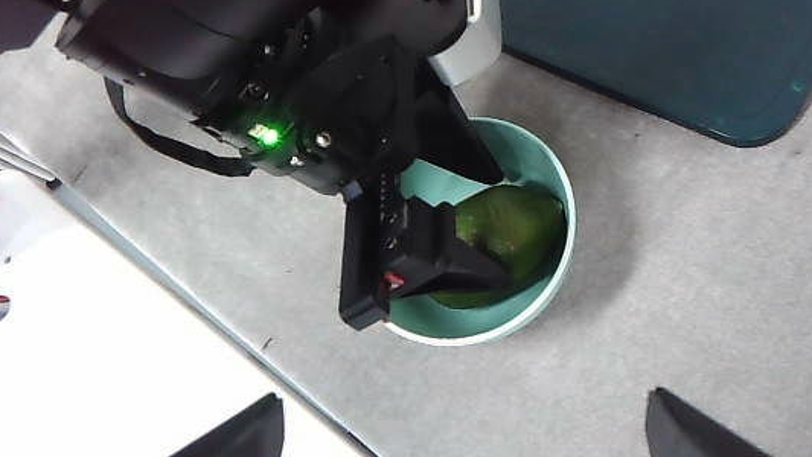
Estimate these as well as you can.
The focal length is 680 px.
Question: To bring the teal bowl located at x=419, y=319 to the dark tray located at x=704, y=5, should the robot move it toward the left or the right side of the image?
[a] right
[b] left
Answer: [a]

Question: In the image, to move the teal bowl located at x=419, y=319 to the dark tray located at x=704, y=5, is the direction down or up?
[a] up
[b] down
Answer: [a]

